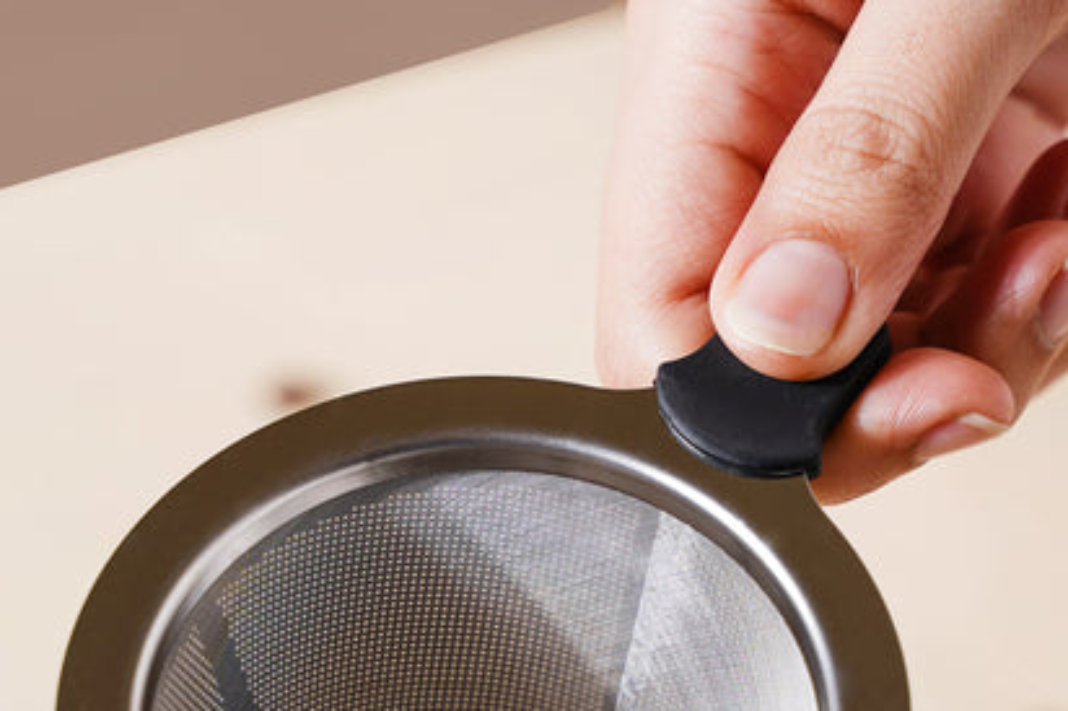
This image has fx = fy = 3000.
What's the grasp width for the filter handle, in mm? approx. 26 millimeters
